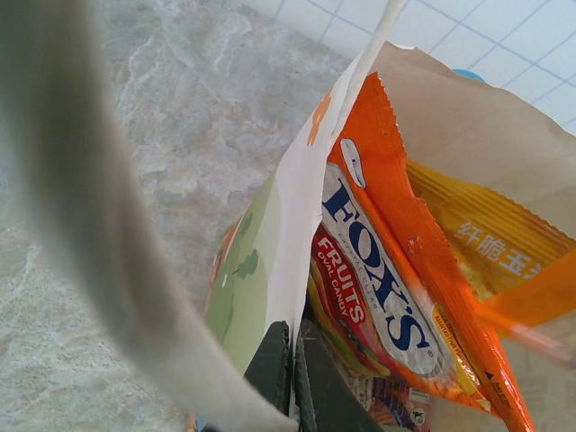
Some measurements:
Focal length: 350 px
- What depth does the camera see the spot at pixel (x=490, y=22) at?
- That's 46.3 centimetres.
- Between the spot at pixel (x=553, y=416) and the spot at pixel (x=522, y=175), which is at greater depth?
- The spot at pixel (x=522, y=175) is the more distant one.
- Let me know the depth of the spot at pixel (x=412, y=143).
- Maybe 18.1 centimetres.
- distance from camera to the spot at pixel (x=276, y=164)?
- The spot at pixel (x=276, y=164) sits about 41.4 centimetres away.
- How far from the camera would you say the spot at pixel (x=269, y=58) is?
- Its depth is about 47.0 centimetres.
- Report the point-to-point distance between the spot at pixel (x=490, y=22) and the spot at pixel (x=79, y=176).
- About 52.8 centimetres.
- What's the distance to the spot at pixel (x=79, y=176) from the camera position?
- About 30.3 centimetres from the camera.
